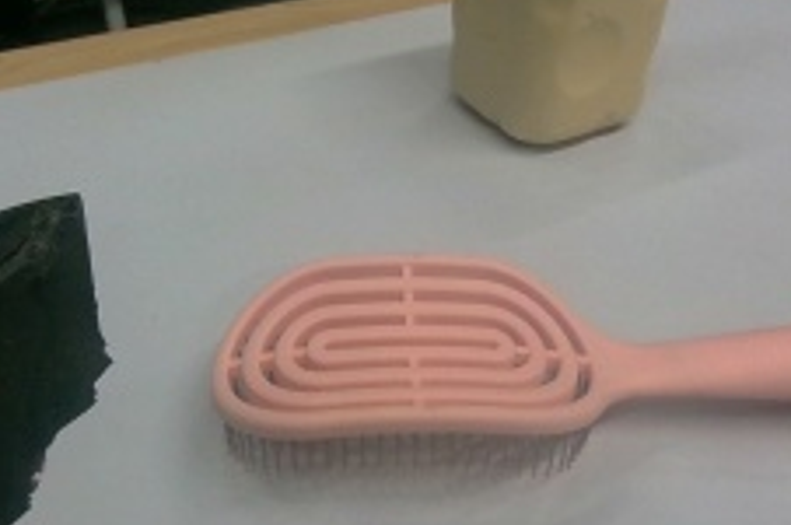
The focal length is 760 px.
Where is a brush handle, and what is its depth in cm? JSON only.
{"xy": [771, 365], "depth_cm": 23.2}
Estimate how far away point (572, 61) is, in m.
0.342
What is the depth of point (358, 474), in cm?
22.8
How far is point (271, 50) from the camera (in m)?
0.460
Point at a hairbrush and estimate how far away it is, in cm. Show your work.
Pixel: (400, 362)
Endpoints: (533, 281), (533, 470)
Apparent size = 470 - 281 = 189 px
Actual size: about 5.9 cm
Distance = focal length * actual size / apparent size = 760 * 5.9 / 189 = 23.7 cm
